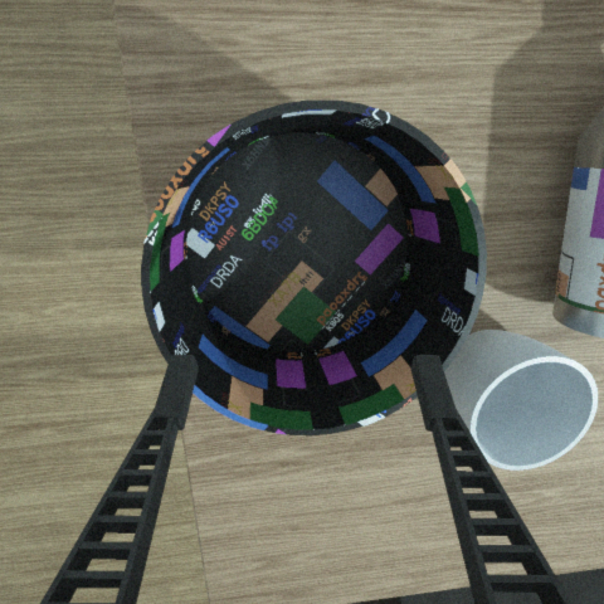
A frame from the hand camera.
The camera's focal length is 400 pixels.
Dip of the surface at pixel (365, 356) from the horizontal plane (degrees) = 87
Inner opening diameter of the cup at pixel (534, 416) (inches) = 2.9
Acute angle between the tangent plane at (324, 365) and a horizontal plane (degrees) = 87
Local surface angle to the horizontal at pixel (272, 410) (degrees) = 88
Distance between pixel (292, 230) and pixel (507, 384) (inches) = 7.8
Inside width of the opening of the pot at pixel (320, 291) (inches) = 5.7
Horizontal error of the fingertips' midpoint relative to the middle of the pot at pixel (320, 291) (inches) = 0.7
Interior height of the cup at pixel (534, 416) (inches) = 2.0
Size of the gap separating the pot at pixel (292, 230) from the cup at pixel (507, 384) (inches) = 2.0
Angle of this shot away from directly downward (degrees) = 21
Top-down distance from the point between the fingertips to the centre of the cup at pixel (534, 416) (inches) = 6.6
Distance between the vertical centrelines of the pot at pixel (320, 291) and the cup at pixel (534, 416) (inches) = 6.5
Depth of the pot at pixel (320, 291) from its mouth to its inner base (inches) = 3.1
